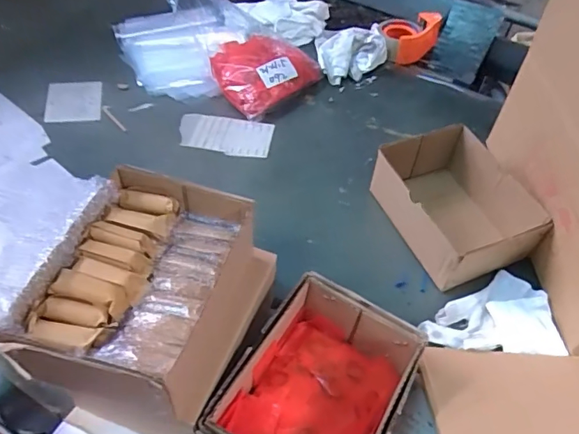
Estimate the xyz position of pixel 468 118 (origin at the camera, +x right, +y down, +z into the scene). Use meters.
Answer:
(0.327, -0.180, 0.883)

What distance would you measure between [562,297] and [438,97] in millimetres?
476

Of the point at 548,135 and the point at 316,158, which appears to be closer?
the point at 548,135

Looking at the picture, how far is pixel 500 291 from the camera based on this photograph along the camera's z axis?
2.069 feet

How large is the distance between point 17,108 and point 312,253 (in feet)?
1.839

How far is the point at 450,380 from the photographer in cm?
51.1

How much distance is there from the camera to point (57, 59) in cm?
96.4

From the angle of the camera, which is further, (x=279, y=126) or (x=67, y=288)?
(x=279, y=126)

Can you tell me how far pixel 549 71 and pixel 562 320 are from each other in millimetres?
331

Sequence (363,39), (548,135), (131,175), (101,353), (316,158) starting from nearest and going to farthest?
1. (101,353)
2. (131,175)
3. (548,135)
4. (316,158)
5. (363,39)

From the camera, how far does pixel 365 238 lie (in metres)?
0.694

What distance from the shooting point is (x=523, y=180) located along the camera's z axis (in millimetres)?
693

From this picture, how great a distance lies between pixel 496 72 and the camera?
4.049 feet

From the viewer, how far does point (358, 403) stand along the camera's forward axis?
1.725ft

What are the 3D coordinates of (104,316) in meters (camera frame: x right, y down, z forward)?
(-0.157, 0.085, 0.429)

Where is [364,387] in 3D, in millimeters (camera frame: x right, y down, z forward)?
(83, 186, 535)

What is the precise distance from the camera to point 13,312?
40.3 centimetres

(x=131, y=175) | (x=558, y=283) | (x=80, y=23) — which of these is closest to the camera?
(x=131, y=175)

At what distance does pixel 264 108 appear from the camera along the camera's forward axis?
848 millimetres

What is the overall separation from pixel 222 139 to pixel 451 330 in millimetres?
485

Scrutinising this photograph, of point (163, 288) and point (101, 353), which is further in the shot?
point (163, 288)

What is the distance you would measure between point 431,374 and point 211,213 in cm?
29.1

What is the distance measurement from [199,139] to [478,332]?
0.508 metres
